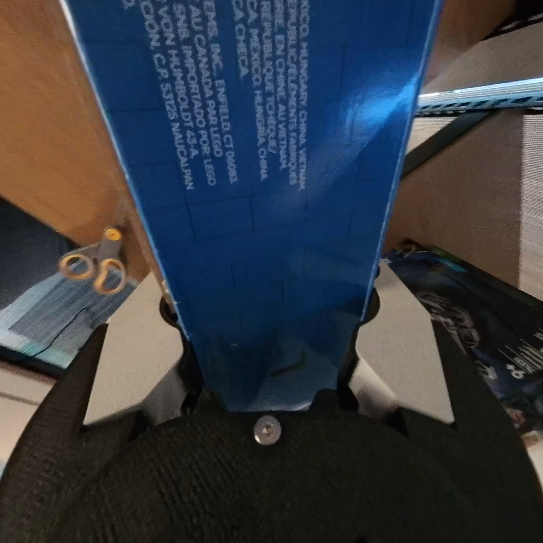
Under 31mm from the camera, the tall toy box at (264, 176)? Write 1 for yes and 0 for no.

0

How long would a straight line from the surface at (336, 341) to the tall toy box at (264, 176) be?

distance from the surface at (336, 341) to the tall toy box at (264, 176) is roughly 77mm

Who's closer to the camera, the surface at (462, 34) or the surface at (143, 244)?

Comparing how far the surface at (462, 34) and the surface at (143, 244) are from the camera, the nearer is the surface at (143, 244).

In this picture, how far from the camera is the surface at (344, 143)?

The distance from the camera to the surface at (344, 143) is 62mm.

What's the length of the vector from the surface at (462, 34) to the surface at (160, 407)?

The distance from the surface at (462, 34) to the surface at (160, 407) is 464mm.

How far apart are the surface at (454, 50) and the surface at (143, 244) in real space, point to point?

Going straight from the surface at (454, 50) to the surface at (143, 244) covers 429mm.

closer one? the surface at (336, 341) / the surface at (160, 407)

Comparing the surface at (336, 341) and the surface at (160, 407), the smaller distance from the camera belongs to the surface at (160, 407).

Estimate depth: the surface at (454, 50).

Seen from the camera, the surface at (454, 50) lies at a depth of 281mm.

